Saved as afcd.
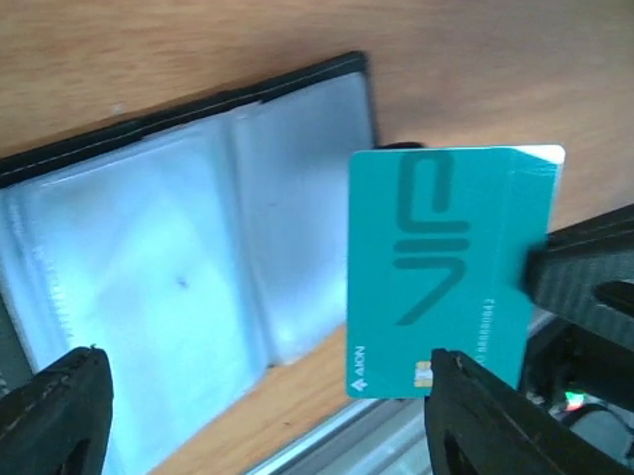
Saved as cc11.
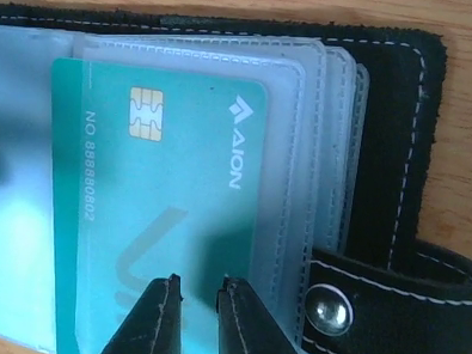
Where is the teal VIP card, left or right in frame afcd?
right
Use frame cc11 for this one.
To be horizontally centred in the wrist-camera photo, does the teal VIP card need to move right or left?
right
